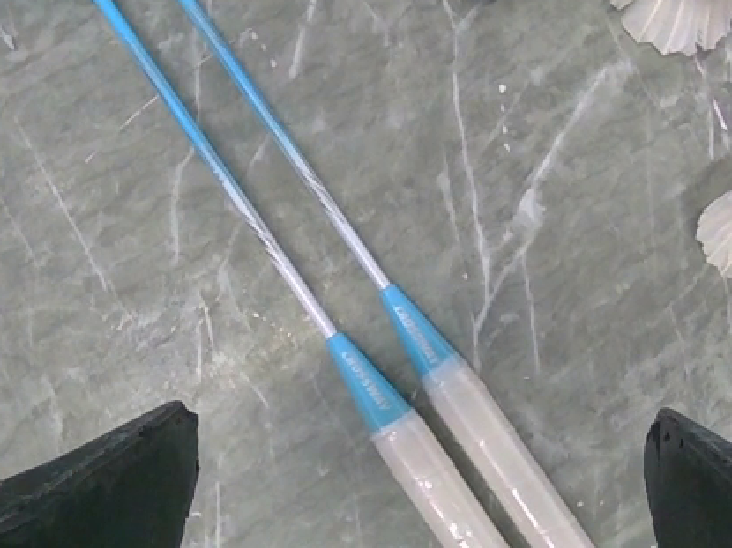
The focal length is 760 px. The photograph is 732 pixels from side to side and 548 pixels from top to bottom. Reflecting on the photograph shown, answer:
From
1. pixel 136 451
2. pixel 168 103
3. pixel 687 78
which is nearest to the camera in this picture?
pixel 136 451

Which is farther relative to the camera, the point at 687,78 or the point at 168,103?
the point at 687,78

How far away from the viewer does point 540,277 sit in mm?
372

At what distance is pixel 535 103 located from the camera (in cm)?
38.0

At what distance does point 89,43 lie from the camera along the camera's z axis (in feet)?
1.24

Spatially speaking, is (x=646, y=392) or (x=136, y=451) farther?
(x=646, y=392)

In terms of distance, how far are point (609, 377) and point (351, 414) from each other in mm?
129

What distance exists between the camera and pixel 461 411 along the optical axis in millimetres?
342

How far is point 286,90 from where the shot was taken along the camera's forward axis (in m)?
0.38

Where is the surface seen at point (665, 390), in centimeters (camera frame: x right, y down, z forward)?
(15.2, 5.9, 36.7)

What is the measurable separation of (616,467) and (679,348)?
0.226 feet

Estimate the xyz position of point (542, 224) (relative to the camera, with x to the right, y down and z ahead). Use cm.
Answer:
(8.8, -2.4, 37.4)

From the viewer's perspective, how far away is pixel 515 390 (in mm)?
366

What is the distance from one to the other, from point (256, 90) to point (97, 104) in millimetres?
74

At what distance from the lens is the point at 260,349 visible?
366 millimetres

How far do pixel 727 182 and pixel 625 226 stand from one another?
6.0 cm

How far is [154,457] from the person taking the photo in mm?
128

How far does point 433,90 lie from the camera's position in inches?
14.96

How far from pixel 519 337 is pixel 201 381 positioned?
153 millimetres

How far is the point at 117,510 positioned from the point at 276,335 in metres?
0.25

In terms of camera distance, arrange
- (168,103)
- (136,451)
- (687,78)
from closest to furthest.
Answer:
1. (136,451)
2. (168,103)
3. (687,78)

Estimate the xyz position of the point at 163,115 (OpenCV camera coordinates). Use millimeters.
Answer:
(-93, -74, 377)
